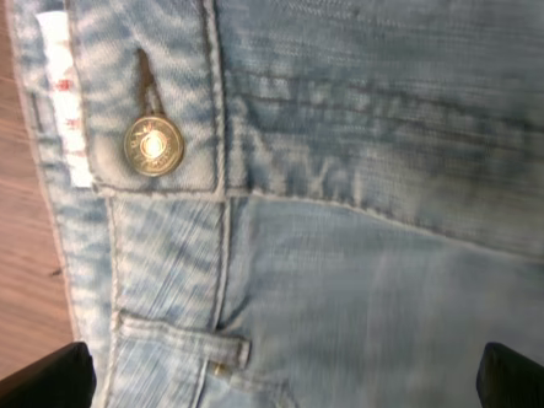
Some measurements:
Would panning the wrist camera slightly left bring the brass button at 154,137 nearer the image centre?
yes

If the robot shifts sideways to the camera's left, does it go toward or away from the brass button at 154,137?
toward

